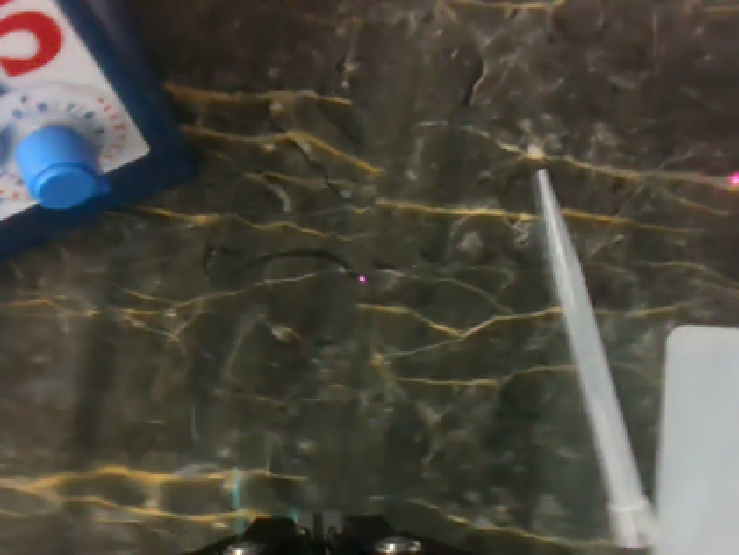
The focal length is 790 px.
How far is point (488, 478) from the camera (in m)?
0.30
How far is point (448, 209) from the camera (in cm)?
29.8
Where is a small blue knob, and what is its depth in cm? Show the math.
Location: (57, 158)
Opposite edges: (40, 128), (78, 203)
Apparent span = sqrt((78 - 40)^2 + (203 - 128)^2) = 84 px
Physical span ≈ 2.3 cm
Distance = focal length * physical span / apparent span = 790 * 2.3 / 84 = 21.6 cm
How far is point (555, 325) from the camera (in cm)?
30.3
